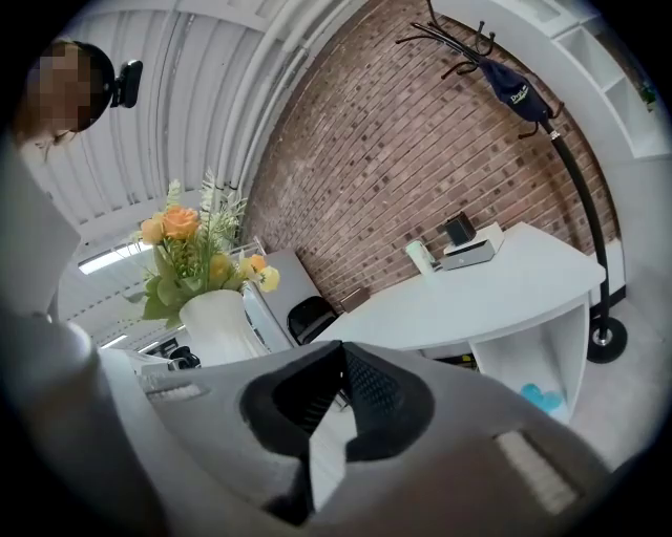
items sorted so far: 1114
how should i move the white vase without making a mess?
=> hold it steady and keep it upright
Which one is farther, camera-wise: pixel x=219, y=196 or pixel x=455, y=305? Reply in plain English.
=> Comparing pixel x=455, y=305 and pixel x=219, y=196, the more distant object is pixel x=219, y=196.
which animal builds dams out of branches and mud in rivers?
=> beavers build dams out of branches and mud.
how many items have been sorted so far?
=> 1114 items
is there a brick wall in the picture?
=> yes, there is
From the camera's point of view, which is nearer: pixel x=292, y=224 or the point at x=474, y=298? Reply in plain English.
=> Depth-wise, of pixel x=292, y=224 and the point at x=474, y=298, the nearer is the point at x=474, y=298.
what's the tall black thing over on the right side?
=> it's a coat rack with curved hooks at the top.
